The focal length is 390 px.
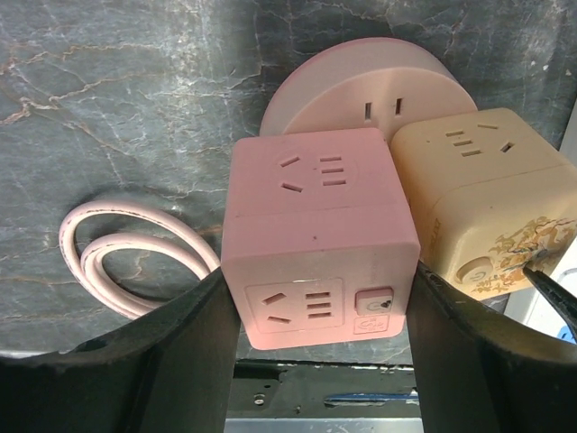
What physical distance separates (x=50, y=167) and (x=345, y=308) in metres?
0.169

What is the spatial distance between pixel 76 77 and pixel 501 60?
7.53 inches

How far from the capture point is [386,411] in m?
0.442

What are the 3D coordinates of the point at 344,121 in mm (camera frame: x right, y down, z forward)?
(22, -37, 152)

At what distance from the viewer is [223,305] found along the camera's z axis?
0.115 m

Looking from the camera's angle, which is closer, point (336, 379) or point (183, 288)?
point (183, 288)

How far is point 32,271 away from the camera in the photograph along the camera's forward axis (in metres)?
0.262

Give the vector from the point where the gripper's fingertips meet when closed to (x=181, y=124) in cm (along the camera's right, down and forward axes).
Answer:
(-6.4, -6.3, 4.5)

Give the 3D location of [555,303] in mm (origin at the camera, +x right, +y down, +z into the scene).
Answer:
(92, 30, 124)

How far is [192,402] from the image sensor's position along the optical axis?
0.089 meters

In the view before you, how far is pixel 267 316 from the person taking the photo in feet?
0.431

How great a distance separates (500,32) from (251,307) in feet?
0.518

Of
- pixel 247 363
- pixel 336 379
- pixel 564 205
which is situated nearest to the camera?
pixel 564 205

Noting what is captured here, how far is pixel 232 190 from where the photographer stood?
0.427ft

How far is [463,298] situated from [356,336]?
5.6cm

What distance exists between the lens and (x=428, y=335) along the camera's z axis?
0.356 feet

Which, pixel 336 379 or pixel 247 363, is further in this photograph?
pixel 336 379

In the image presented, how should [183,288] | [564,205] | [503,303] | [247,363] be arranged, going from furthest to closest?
[247,363], [503,303], [183,288], [564,205]

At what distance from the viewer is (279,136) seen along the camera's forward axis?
0.484ft

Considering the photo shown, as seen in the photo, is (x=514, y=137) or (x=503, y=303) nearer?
(x=514, y=137)

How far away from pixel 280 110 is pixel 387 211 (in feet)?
0.223

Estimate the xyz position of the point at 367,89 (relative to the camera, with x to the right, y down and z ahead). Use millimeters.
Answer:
(30, -48, 144)

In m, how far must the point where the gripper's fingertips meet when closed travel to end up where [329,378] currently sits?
0.272

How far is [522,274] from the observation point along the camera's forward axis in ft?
0.455

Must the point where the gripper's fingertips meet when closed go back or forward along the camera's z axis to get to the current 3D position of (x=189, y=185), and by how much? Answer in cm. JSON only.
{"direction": "forward", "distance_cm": 7.0}

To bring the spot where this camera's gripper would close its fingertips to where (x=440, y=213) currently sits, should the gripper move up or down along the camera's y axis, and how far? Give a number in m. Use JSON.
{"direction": "up", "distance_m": 0.020}

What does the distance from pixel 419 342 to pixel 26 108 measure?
0.636 feet
